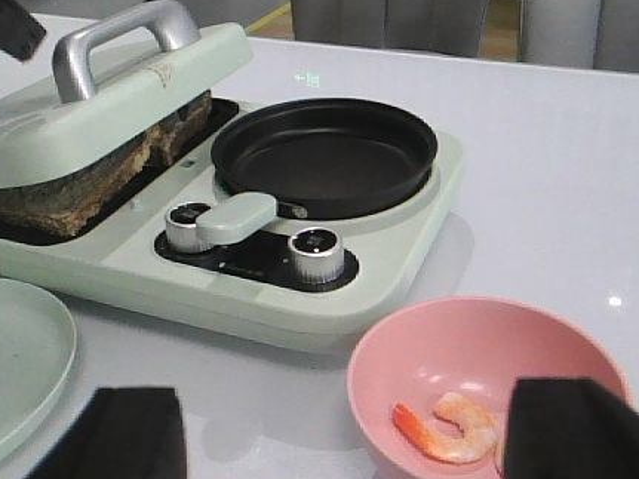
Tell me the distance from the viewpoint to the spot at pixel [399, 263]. 43.7 cm
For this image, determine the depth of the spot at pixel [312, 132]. 59.6 cm
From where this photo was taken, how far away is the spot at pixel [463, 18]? 167.9 cm
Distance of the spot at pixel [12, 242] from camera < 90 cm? Yes
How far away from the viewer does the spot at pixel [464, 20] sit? 167.8 cm
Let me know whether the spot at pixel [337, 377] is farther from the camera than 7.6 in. Yes
